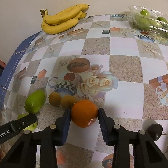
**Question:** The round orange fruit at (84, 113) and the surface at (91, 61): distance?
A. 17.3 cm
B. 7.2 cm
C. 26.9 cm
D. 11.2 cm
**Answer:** D

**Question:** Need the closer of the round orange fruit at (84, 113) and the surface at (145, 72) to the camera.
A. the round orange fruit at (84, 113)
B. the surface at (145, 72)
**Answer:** A

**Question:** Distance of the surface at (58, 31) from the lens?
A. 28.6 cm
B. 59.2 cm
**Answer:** A

